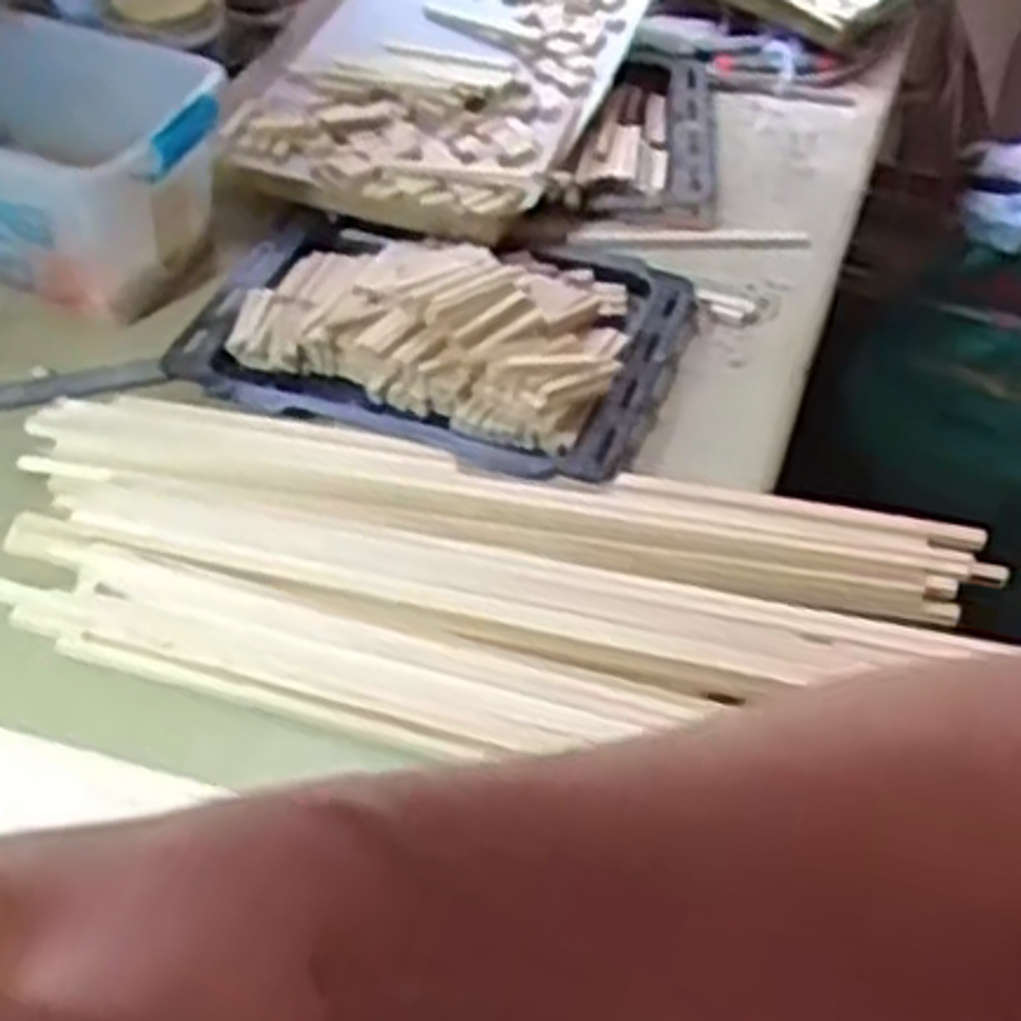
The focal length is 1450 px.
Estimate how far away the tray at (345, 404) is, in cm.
112.0
